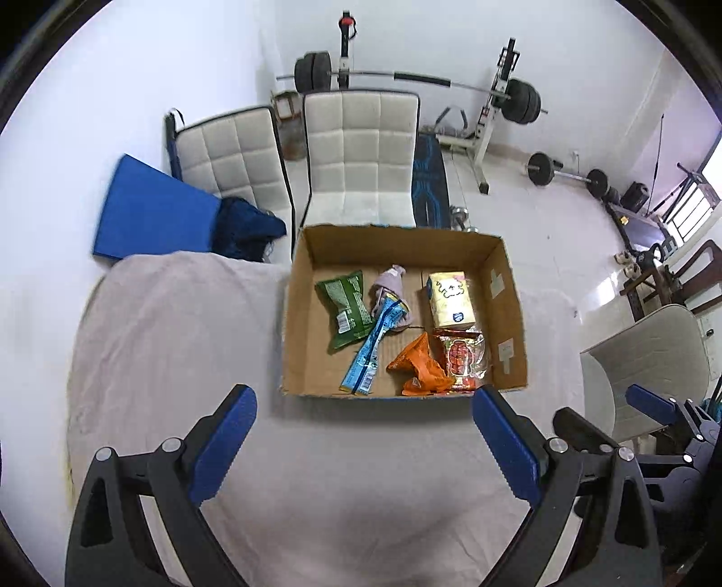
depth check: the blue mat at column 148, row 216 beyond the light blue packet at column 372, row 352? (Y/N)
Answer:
Y
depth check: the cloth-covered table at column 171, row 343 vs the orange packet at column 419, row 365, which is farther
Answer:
cloth-covered table
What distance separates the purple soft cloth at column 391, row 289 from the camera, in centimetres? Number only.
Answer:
43.9
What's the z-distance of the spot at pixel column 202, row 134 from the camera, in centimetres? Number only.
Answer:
67.5
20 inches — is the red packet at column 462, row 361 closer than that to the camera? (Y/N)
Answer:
Y
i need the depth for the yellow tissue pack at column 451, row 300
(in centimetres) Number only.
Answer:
42.5
